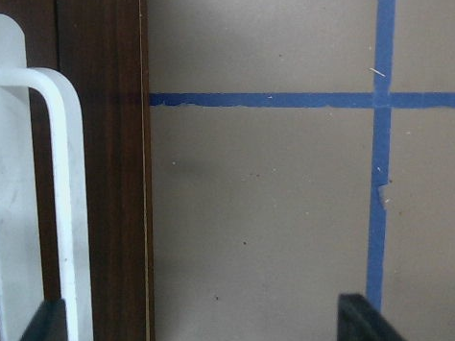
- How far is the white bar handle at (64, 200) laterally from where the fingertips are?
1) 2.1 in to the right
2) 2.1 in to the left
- 2)
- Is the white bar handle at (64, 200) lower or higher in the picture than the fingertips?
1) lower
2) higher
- 2)
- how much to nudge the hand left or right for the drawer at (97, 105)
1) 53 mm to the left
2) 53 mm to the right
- 1)
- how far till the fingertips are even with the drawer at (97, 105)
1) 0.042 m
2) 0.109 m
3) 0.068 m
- 2)
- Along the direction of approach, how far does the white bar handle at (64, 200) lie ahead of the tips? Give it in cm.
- 2.1 cm.
